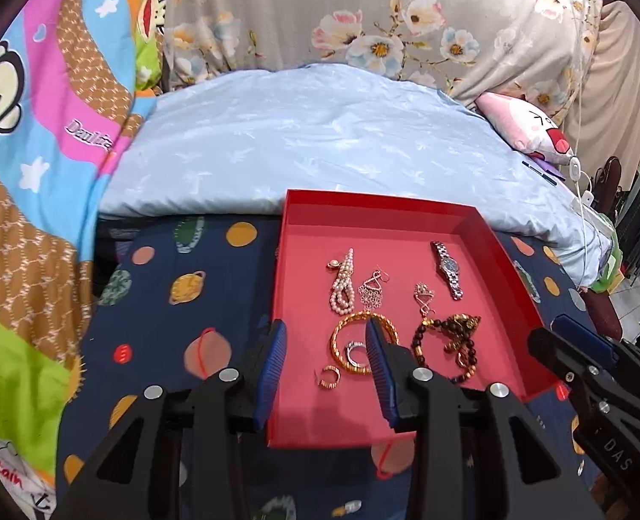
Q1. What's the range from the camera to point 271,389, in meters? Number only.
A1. 0.083

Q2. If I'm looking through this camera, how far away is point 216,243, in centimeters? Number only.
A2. 27.7

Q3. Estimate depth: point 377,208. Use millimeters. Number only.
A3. 293

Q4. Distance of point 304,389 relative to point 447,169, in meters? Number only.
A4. 0.411

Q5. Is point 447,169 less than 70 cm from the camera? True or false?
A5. true

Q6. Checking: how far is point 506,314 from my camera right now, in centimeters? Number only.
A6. 22.5

